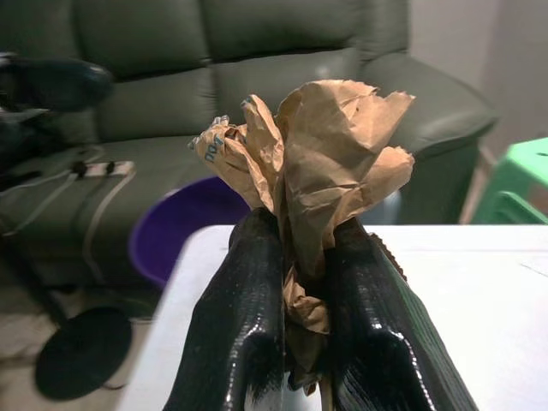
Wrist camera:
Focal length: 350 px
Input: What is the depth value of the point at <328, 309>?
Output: about 0.068 m
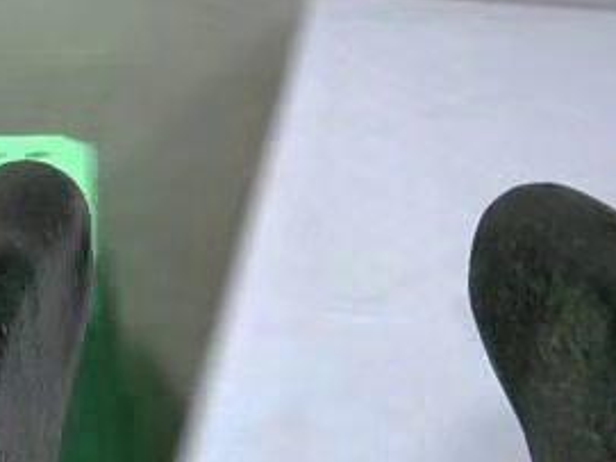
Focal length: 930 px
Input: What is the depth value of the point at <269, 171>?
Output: about 0.445 m
